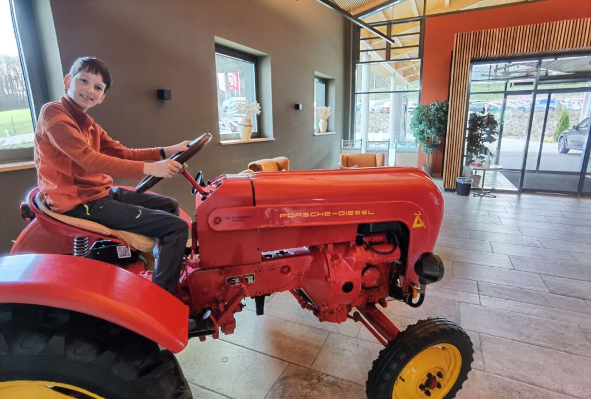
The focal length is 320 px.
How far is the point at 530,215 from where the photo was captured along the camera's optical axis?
4570 millimetres

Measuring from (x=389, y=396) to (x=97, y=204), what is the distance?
149cm

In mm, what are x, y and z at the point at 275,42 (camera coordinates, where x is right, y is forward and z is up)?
(-325, 5008, 2493)

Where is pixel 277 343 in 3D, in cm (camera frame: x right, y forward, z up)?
(-11, 193, -88)

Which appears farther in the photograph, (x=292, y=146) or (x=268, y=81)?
(x=292, y=146)

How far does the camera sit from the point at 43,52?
2.27 meters

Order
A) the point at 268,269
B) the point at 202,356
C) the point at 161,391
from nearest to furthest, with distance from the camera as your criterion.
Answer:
the point at 161,391 < the point at 268,269 < the point at 202,356

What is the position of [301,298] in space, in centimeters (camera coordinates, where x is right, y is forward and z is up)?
(3, 164, -51)

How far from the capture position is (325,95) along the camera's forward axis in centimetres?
798

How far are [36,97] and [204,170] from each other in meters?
1.69

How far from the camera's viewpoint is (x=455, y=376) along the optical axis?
4.73 feet

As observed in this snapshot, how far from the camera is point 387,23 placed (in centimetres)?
791

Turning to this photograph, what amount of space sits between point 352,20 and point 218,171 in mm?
3880

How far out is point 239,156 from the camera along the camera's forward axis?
4328 millimetres

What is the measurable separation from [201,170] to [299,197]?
2.62 m

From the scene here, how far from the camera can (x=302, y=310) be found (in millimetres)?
2293

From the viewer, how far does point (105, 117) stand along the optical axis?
252 centimetres

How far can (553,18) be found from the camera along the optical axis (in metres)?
6.42

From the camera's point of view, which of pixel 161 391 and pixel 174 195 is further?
pixel 174 195

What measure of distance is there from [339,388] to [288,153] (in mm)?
4577

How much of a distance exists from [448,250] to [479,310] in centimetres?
115

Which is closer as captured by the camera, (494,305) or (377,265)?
(377,265)

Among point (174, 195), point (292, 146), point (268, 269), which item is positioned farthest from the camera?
point (292, 146)
